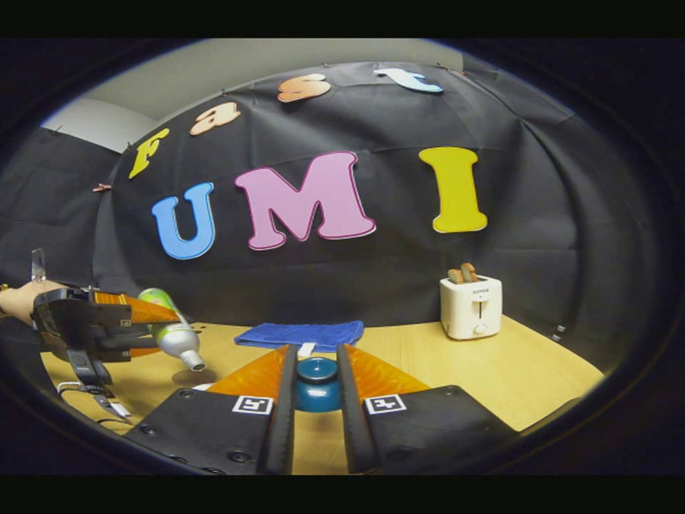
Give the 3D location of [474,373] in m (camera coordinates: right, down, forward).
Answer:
(0.234, 0.208, 0.250)

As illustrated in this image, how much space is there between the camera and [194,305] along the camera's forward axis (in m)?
0.678

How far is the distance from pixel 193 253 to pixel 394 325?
0.713 metres

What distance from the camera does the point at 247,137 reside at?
1.667ft

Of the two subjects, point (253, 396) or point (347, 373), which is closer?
point (253, 396)

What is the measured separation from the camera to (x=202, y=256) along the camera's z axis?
61.9 cm

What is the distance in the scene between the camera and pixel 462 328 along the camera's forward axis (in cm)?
37.4

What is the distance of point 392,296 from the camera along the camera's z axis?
0.560 m

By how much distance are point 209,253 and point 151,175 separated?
0.521m

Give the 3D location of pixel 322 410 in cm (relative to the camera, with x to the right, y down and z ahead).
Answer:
(-0.8, 9.7, 9.0)

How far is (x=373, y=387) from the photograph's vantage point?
0.082 metres

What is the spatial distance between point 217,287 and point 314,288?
34.9 centimetres

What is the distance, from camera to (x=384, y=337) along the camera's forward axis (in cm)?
50.1

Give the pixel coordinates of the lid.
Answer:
[316, 384]

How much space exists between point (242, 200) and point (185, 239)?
0.959 ft

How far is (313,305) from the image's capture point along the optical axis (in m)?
0.605

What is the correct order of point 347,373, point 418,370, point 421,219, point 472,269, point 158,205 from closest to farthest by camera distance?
point 347,373, point 418,370, point 472,269, point 421,219, point 158,205

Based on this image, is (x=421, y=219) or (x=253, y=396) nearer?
(x=253, y=396)
